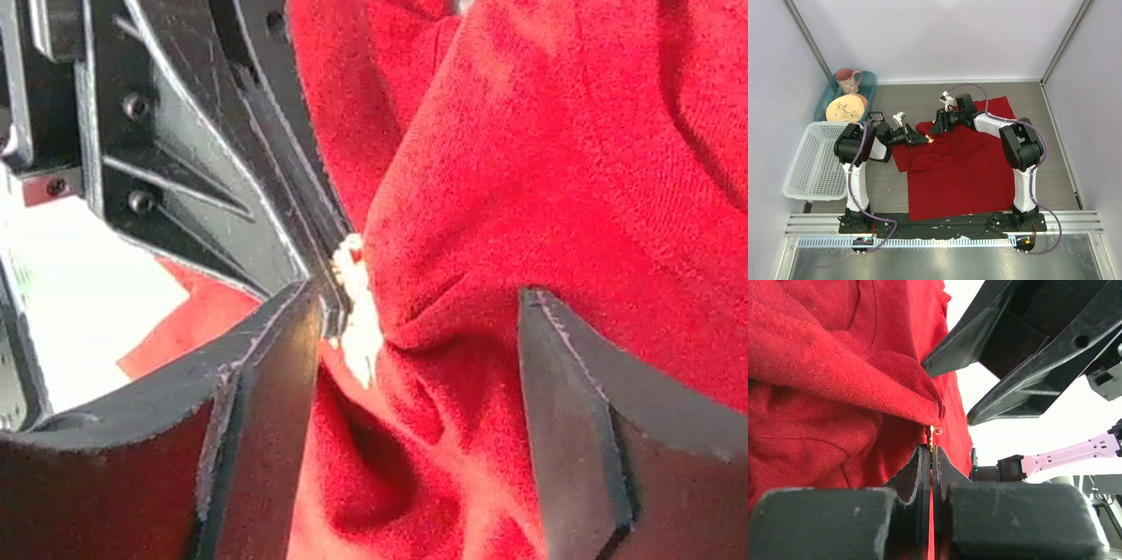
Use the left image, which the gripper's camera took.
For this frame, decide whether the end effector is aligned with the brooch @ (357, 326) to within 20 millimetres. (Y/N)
N
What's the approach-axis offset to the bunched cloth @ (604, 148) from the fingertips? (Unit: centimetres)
~4.3 centimetres
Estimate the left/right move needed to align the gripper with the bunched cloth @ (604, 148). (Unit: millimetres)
right 46 millimetres
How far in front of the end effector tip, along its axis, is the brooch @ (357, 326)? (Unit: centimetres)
~1.1 centimetres
